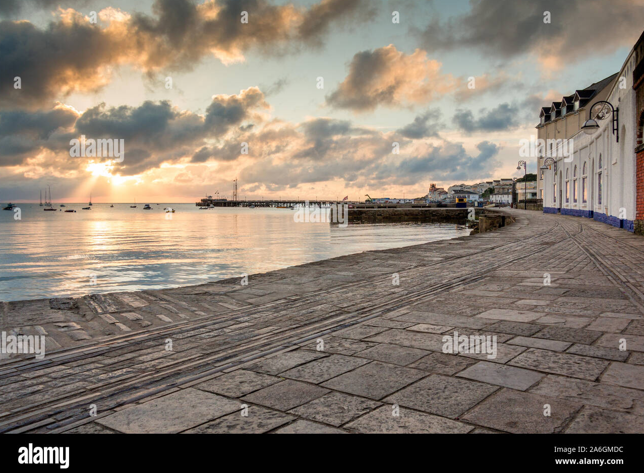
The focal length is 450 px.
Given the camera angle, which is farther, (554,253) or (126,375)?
(554,253)

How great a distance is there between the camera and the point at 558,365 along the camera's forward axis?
4.24 m

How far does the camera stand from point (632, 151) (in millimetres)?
19376

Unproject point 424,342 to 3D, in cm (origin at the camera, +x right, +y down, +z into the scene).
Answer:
(117, 121, 513)

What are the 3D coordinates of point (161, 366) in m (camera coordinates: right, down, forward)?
(-1.62, 1.32, 4.55)

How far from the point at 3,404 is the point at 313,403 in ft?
8.42

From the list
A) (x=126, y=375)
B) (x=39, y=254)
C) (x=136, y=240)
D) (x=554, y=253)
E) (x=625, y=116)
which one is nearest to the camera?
(x=126, y=375)

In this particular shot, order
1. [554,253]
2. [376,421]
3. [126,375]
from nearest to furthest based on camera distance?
1. [376,421]
2. [126,375]
3. [554,253]

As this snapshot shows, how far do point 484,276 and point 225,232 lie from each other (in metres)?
43.2

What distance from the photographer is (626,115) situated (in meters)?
20.0

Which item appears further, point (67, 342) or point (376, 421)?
point (67, 342)

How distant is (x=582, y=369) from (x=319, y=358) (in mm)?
2460

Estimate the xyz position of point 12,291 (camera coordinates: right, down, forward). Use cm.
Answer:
(-1003, 179, 1459)

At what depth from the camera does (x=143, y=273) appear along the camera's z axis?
18.4m

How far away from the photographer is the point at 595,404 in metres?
3.35

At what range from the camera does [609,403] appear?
3.36m

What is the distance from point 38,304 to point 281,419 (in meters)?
6.20

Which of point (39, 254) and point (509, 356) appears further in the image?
point (39, 254)

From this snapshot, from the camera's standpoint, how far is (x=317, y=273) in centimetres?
1082

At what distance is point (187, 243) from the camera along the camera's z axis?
3500 cm

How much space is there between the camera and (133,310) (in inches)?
285

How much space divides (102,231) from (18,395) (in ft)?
182
